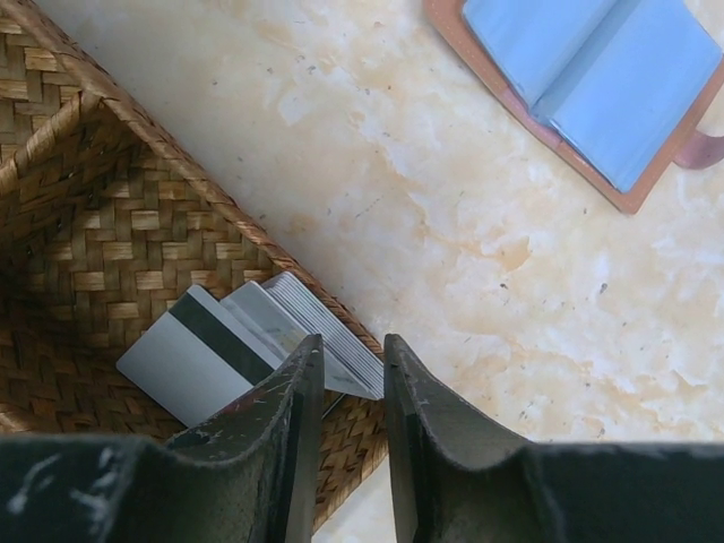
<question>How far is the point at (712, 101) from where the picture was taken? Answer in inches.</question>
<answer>10.4 in</answer>
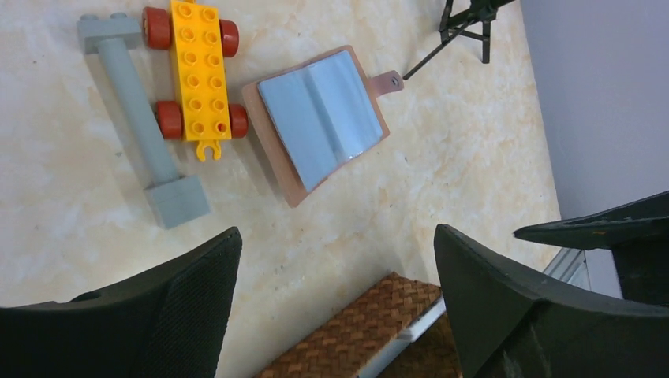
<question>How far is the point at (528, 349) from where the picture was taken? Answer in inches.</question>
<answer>3.0 in</answer>
